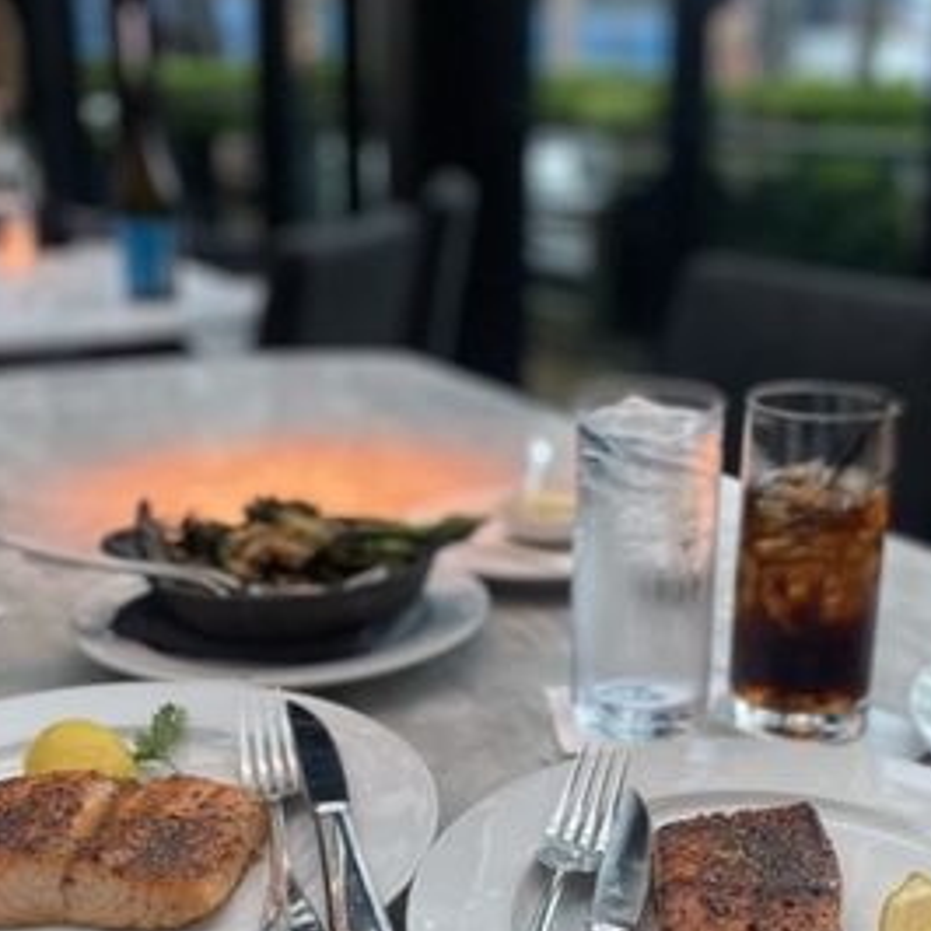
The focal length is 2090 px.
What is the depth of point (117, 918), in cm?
76.7
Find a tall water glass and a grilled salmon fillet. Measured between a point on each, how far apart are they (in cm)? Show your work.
Tall water glass: pixel (645, 554), depth ≈ 96.7 cm
Grilled salmon fillet: pixel (78, 852), depth ≈ 77.1 cm
Offset in the image plane ≈ 24.2 cm
Depth offset = 96.7 - 77.1 = 19.6 cm
Straight-line distance = sqrt(offset in the image plane^2 + depth offset^2) = sqrt(24.2^2 + 19.6^2) = 31.1 cm
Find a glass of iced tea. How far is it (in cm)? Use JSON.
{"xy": [810, 558], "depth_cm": 95.8}
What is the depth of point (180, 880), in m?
0.761
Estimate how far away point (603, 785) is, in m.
0.843
